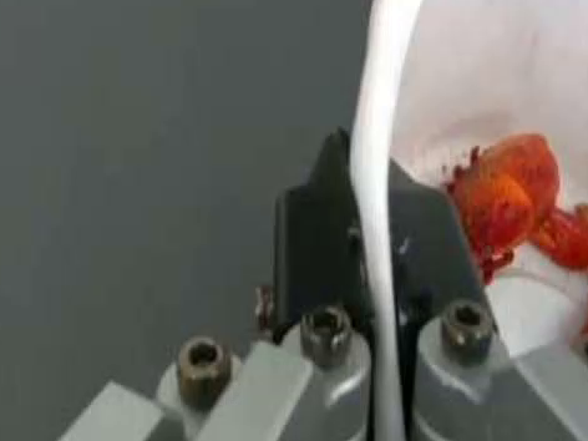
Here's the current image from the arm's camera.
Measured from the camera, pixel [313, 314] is 10 centimetres away.
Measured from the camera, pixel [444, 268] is 11 centimetres away.
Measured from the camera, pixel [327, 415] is 9 centimetres away.
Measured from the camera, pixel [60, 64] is 31 centimetres away.
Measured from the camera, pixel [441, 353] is 10 centimetres away.
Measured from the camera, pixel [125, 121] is 31 centimetres away.
